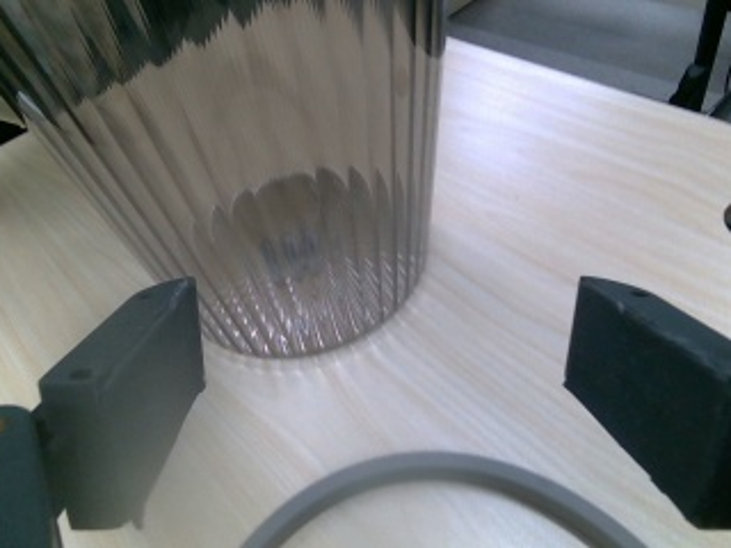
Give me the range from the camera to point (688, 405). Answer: Approximately 2.8 in.
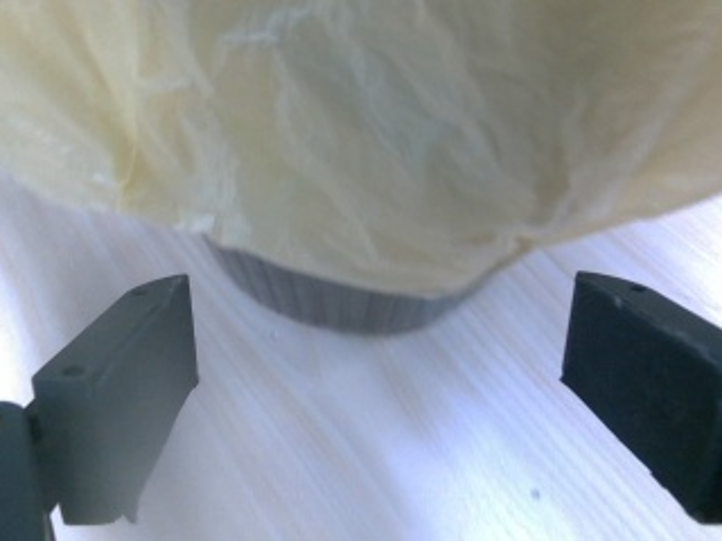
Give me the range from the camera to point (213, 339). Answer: Approximately 8.9 in.
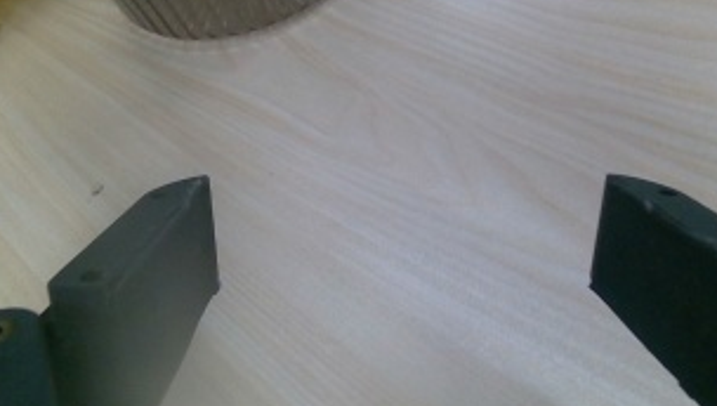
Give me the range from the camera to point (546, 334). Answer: Approximately 6.6 in.
